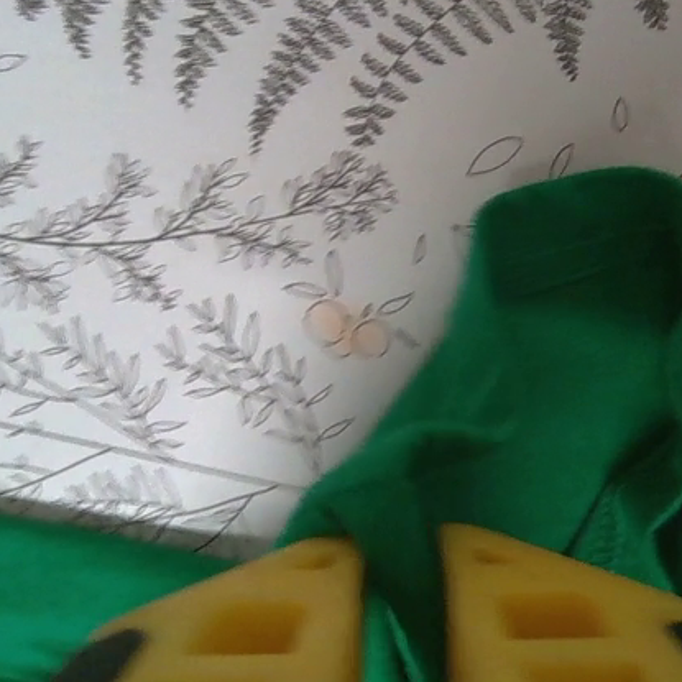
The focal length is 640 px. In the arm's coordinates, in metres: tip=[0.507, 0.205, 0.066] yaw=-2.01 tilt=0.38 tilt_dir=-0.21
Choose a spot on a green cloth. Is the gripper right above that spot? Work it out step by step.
Green cloth: at (605, 413)
Where the gripper would land: (404, 554)
Offset right in the picture ≈ 0.036 m
Offset up in the picture ≈ 0.013 m
Picture right, in the arm's axes = (cos(yaw), sin(yaw)) = (cos(-2.01), sin(-2.01)) = (-0.425, -0.905)
Picture up, in the arm's axes = (-sin(yaw), cos(yaw)) = (0.905, -0.425)
Move = offset right × picture right + offset up × picture up = 0.036 × (-0.425, -0.905) + 0.013 × (0.905, -0.425) = (-0.004, -0.038) m
New position = tip + move = (0.507, 0.205) + (-0.004, -0.038) = (0.503, 0.167) m
Length of the move = √((-0.004)² + (-0.038)²) = 0.038 m
Lined up (within 0.02 m)? 0.038 ≥ 0.02, so no
